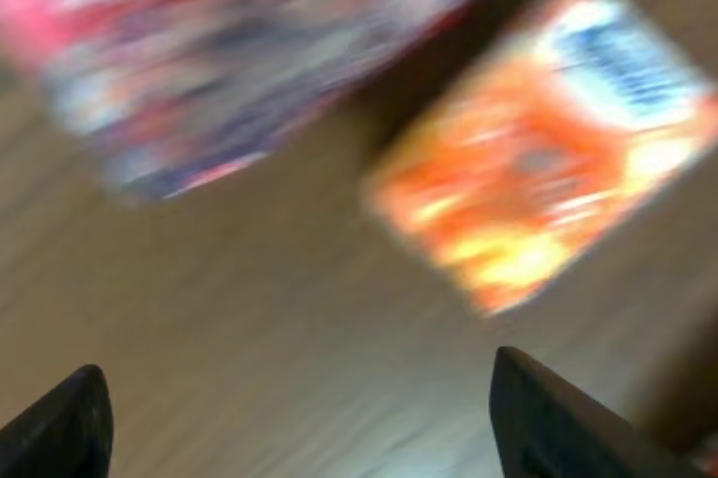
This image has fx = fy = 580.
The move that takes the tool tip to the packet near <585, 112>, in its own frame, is 72 millimetres right, 32 millimetres up and 64 millimetres forward.
